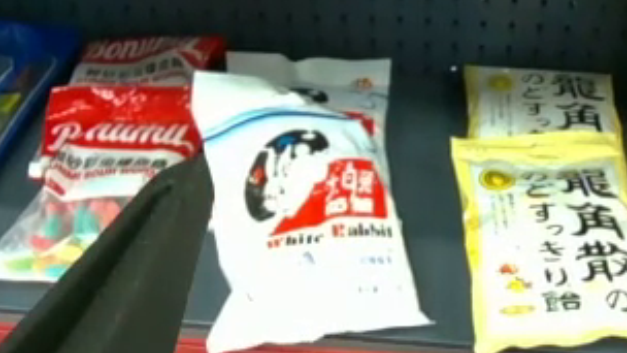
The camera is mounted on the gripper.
| depth at the point at [516, 122] | 53.8 centimetres |
| relative depth the point at [114, 46] wrt the point at [409, 246] | 16.1 centimetres |
| distance from camera to the point at [425, 145] | 55.3 centimetres |
| camera-nearest of the point at [514, 73] and the point at [425, 261] | the point at [425, 261] |
| the point at [308, 314] depth from viewpoint | 41.9 centimetres |
